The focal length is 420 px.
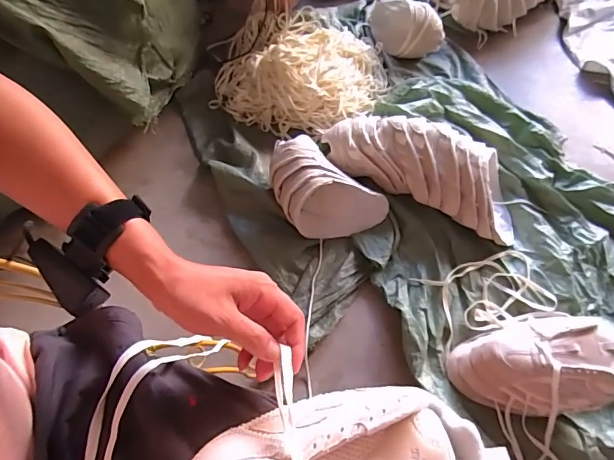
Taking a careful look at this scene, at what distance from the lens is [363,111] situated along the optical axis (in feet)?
3.60

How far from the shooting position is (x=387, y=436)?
326 mm

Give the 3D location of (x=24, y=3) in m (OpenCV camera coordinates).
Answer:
(-0.486, -0.393, 0.705)

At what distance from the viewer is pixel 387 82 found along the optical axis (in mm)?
1162

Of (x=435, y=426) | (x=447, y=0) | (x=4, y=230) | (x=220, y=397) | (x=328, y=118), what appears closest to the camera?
(x=435, y=426)

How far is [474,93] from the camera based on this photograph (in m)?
1.06

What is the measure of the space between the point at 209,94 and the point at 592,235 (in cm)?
101.1

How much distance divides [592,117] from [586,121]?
0.081ft

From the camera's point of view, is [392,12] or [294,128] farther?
[392,12]

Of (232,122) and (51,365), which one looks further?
(232,122)

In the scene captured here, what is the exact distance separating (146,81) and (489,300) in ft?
2.87

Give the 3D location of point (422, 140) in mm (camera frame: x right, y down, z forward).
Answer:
(253, -197, 888)

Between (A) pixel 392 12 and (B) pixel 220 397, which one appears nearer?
(B) pixel 220 397

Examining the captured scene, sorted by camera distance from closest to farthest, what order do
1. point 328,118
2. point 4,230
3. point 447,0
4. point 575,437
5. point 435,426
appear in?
point 435,426
point 575,437
point 4,230
point 328,118
point 447,0

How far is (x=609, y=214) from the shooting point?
897 millimetres

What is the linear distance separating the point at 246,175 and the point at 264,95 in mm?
219

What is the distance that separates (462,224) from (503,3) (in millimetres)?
722

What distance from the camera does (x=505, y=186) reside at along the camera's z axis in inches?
37.77

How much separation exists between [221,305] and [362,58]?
1.00 metres

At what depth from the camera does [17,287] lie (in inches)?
20.44

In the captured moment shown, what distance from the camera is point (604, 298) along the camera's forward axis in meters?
0.84

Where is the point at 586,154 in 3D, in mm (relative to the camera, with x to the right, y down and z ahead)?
(720, -195, 1034)

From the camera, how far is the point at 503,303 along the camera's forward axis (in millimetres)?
862
